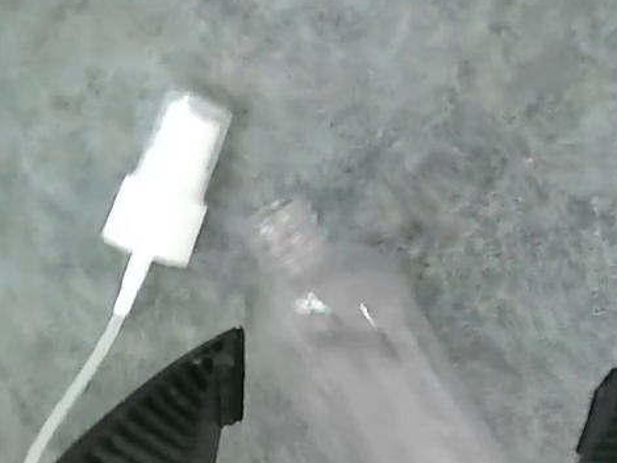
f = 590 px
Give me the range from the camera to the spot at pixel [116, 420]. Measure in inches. Approximately 3.9 in.
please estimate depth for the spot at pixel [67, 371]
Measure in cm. That's 16.5 cm.
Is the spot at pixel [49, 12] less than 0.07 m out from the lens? Nope
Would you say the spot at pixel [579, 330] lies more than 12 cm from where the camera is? Yep
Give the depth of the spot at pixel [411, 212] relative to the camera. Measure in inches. Looks like 7.1 in.
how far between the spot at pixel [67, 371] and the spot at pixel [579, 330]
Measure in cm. About 15.9 cm, straight-line.
